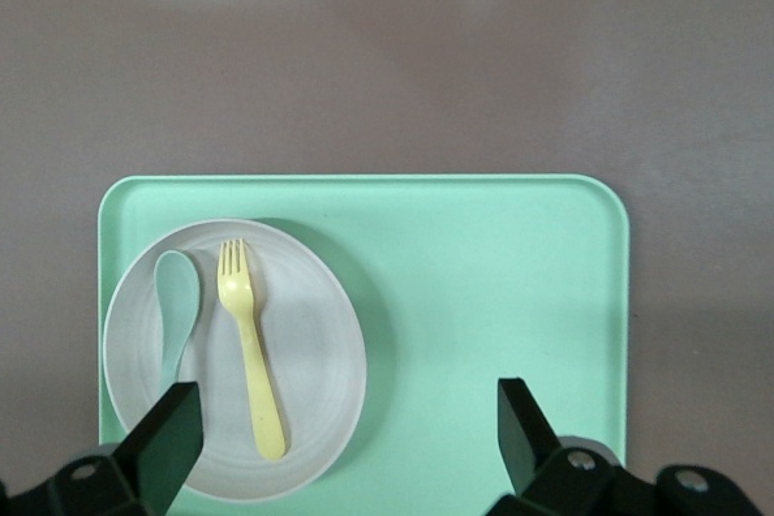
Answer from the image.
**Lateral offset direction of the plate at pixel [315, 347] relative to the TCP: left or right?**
left

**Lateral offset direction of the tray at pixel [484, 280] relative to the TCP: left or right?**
right

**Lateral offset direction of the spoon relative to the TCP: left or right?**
left

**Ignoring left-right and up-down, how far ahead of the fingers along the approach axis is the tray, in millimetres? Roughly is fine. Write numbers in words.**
one hundred sixty-nine millimetres

